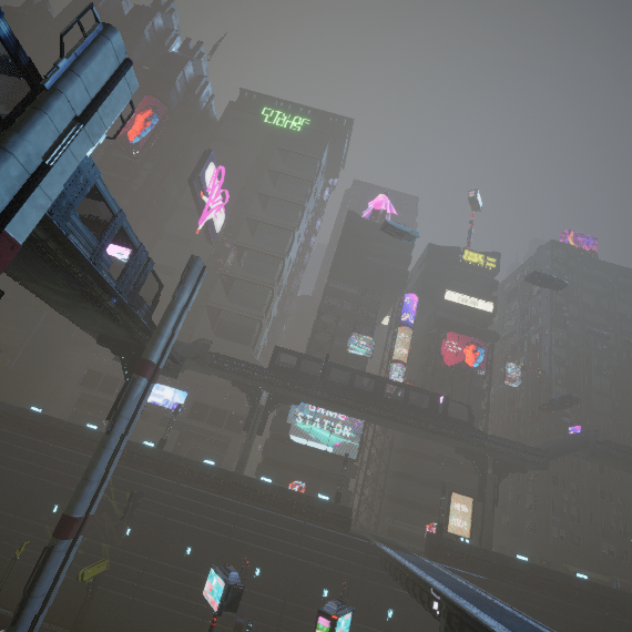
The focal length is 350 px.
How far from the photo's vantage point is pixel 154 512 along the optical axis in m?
30.5

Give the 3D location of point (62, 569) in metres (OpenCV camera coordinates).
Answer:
(-13.32, 13.32, 18.05)

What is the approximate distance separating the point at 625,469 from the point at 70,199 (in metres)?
56.3

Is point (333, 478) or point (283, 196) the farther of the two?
point (283, 196)

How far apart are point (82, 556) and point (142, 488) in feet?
21.1

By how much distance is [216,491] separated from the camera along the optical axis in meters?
32.4

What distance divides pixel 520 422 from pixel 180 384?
50.6m

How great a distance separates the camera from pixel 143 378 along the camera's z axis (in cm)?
2161

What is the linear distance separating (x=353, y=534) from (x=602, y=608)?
23.2 m

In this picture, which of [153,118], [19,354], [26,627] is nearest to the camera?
[26,627]

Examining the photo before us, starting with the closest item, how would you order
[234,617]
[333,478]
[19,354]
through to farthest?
[234,617], [333,478], [19,354]

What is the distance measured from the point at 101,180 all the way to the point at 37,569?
62.9ft

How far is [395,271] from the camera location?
5586cm

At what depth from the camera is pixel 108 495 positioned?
1204 inches

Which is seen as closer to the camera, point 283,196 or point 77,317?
point 77,317

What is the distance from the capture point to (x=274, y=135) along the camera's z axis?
235 ft

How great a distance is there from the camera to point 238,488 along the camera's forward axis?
106 ft

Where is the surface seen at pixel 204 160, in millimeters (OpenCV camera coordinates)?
(-15268, -21240, 49286)

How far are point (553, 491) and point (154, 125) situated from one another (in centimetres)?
8749

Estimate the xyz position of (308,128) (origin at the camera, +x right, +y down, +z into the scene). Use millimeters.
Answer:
(-1504, -38061, 73578)

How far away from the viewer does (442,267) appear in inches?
2242

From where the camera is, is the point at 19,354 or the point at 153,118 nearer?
the point at 19,354

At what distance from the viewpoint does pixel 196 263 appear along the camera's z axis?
82.5 ft
